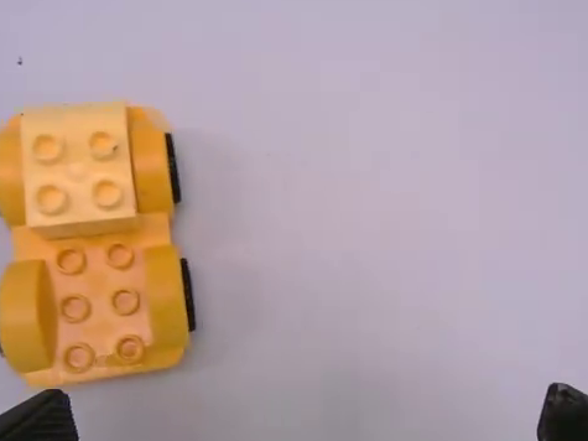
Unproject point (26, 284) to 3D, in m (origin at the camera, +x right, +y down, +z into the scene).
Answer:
(-0.082, 0.020, 0.149)

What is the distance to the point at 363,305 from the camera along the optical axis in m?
0.200

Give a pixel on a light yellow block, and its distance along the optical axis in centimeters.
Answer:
(78, 169), 15.1 centimeters

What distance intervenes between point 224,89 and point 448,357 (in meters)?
0.149

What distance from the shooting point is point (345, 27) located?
23.3 centimetres

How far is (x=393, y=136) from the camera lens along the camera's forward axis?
0.224 m

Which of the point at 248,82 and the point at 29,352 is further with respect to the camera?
the point at 248,82

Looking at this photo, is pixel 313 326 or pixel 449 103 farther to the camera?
pixel 449 103

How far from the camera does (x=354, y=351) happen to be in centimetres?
19.5

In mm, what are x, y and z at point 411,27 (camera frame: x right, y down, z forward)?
(58, -95, 241)

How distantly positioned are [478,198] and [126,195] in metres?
0.156

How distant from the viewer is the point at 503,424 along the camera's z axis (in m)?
0.200

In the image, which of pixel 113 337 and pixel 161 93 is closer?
pixel 113 337

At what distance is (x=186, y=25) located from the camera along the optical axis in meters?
0.216

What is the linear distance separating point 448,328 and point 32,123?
0.572ft

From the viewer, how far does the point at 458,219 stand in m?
0.220

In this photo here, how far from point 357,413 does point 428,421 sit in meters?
0.031

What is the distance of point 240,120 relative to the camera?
210 millimetres
